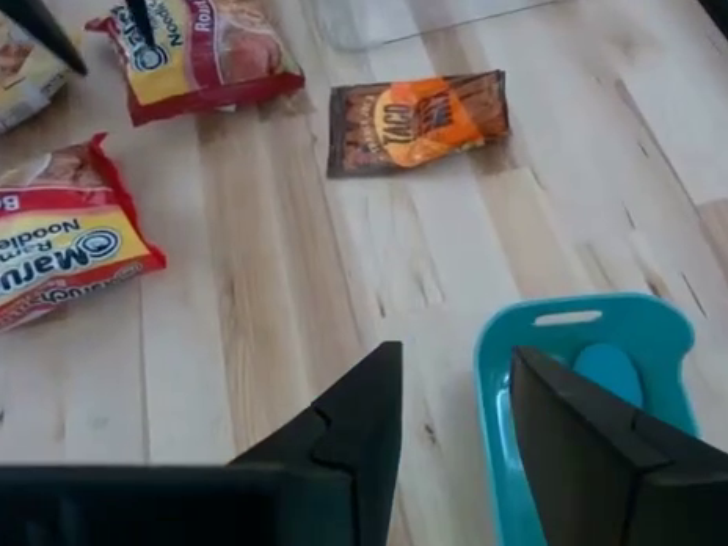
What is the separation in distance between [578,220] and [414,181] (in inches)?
4.26

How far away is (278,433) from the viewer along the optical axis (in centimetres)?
6.8

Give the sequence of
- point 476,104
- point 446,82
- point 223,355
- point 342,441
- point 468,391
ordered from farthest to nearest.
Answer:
1. point 446,82
2. point 476,104
3. point 223,355
4. point 468,391
5. point 342,441

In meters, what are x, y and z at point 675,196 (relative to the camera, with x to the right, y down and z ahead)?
(0.203, -0.050, 0.315)

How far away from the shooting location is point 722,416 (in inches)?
10.13

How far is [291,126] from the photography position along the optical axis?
364 millimetres

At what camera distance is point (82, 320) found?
0.314 meters

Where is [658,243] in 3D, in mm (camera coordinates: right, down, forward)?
(184, -18, 302)

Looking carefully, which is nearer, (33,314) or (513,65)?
(33,314)

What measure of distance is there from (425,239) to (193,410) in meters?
0.165

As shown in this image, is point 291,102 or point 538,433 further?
point 291,102

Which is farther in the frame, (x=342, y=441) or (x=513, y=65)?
(x=513, y=65)

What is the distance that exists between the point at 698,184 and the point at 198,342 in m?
0.331

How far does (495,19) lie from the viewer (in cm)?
39.3

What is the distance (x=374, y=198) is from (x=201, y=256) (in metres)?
0.114

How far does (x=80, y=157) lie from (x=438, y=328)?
242 mm

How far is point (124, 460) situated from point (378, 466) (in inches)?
9.90

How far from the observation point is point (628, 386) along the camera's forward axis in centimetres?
25.5

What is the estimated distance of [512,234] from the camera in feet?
1.030

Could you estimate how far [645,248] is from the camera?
302 millimetres

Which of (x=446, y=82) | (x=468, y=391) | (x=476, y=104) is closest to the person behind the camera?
(x=468, y=391)

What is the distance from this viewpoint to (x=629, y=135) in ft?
1.108

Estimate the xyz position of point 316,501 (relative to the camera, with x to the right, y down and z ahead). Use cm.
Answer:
(-0.4, 1.9, 4.3)
